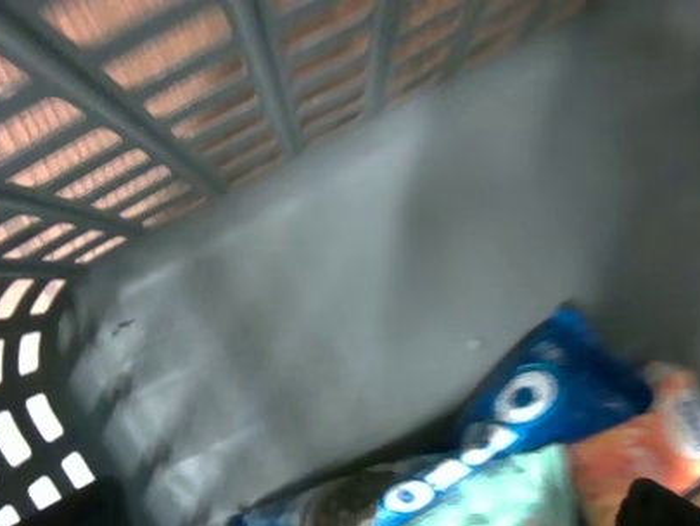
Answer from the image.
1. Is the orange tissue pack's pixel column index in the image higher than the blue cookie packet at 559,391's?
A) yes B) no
A
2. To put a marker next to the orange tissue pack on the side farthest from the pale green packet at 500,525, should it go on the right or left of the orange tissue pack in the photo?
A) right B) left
A
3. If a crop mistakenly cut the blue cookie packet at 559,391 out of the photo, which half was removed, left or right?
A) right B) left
A
